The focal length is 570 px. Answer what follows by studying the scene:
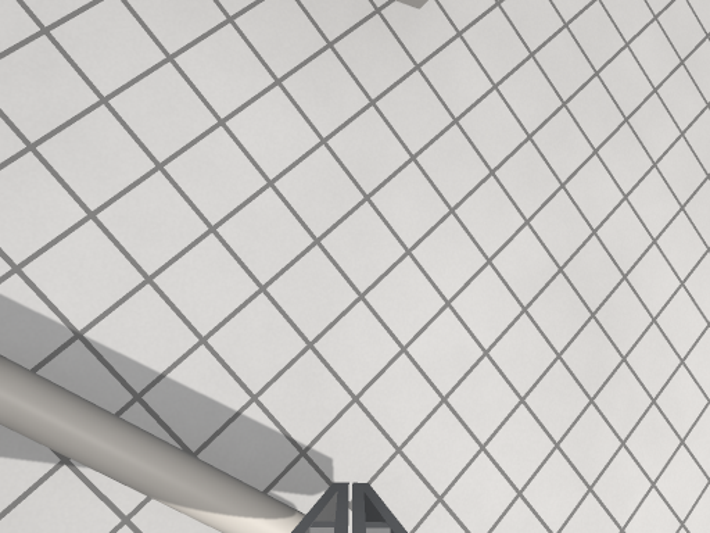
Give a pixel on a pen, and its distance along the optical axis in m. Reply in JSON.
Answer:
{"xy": [135, 455], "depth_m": 0.111}

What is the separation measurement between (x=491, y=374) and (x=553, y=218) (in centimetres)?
5.0

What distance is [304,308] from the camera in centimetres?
13.7

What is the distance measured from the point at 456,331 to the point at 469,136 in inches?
2.12

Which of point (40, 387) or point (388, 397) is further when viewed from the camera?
point (388, 397)

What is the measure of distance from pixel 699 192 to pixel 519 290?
8.3 centimetres

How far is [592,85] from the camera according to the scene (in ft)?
0.585

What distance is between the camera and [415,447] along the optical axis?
14.6 cm

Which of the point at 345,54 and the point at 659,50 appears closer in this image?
the point at 345,54

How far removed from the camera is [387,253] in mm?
147

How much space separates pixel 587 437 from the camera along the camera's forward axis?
0.167 m

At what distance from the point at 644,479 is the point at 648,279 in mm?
61

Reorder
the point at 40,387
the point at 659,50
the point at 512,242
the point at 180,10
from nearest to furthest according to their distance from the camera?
1. the point at 40,387
2. the point at 180,10
3. the point at 512,242
4. the point at 659,50

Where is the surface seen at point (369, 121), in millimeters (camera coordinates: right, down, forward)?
(4, -37, 148)

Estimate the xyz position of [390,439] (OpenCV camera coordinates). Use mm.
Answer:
(9, 43, 144)

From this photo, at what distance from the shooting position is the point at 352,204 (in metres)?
0.144

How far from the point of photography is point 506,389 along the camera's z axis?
0.158 metres

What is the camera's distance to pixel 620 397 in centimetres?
17.3
